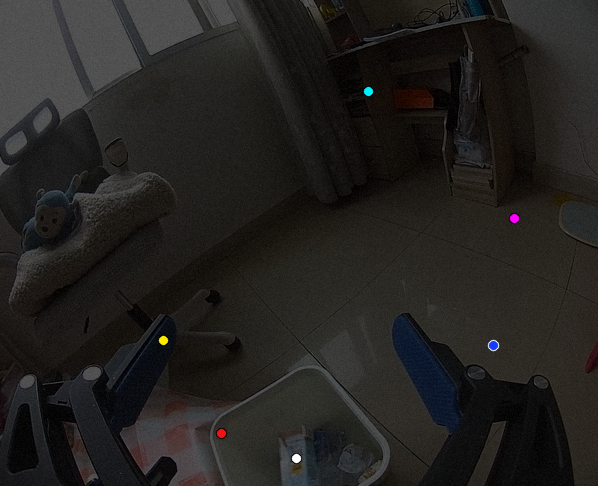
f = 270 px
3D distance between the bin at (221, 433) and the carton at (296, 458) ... 133 millimetres
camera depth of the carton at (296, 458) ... 314 millimetres
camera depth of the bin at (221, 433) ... 352 millimetres
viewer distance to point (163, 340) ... 92 millimetres
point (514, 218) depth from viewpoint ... 771 millimetres
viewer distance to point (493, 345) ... 508 millimetres
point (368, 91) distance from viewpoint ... 1124 millimetres
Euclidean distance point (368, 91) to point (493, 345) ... 1178 millimetres
